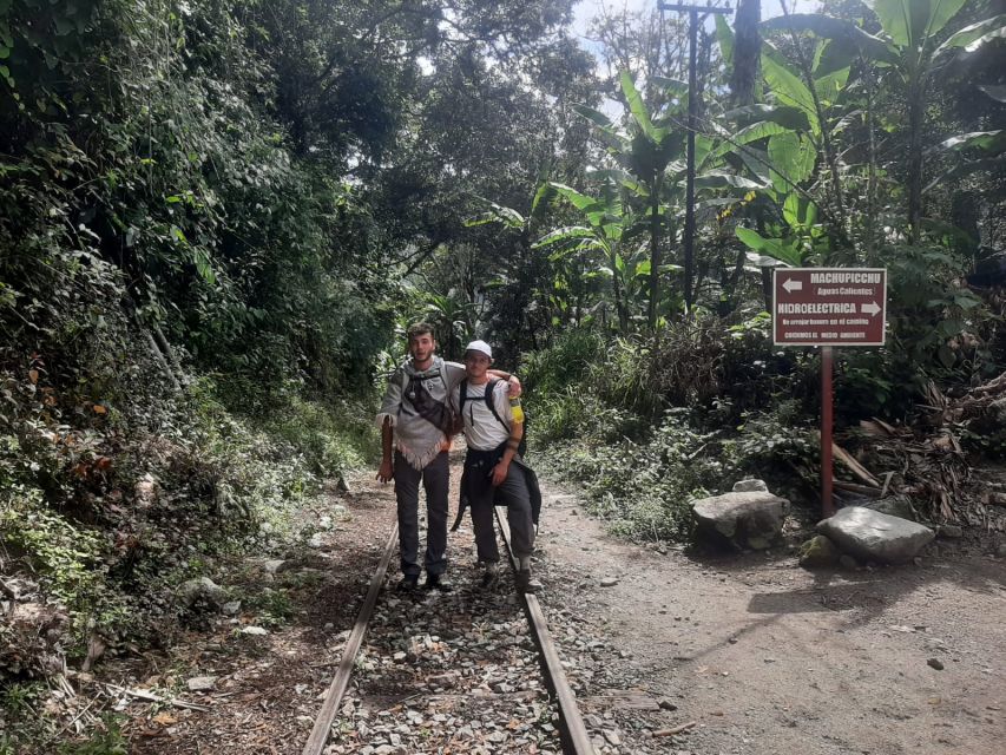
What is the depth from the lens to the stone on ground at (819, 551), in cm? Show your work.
Opposite edges: (799, 552), (840, 552)
Actual size across the line of sight ≈ 34.6 cm
Apparent size = 840 - 799 = 41 px
Focal length ≈ 700 px
Depth = focal length · actual size / apparent size = 700 · 34.6 / 41 = 590.7 cm
